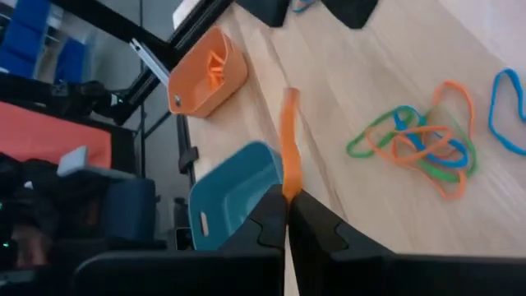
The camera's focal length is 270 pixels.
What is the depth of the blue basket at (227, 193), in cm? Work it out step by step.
Physical span ≈ 15.3 cm
Opposite edges: (191, 231), (272, 150)
Span in pixels = √((272 - 191)² + (231 - 150)²) = 115 px
Depth = focal length × physical span / span in pixels = 270 × 15.3 / 115 = 35.9 cm
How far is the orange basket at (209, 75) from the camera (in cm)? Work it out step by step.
Physical span ≈ 16.1 cm
Opposite edges: (171, 112), (236, 46)
Span in pixels = √((236 - 171)² + (112 - 46)²) = 93 px
Depth = focal length × physical span / span in pixels = 270 × 16.1 / 93 = 46.7 cm
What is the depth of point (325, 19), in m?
0.370
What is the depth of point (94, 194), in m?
1.387
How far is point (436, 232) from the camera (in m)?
0.231
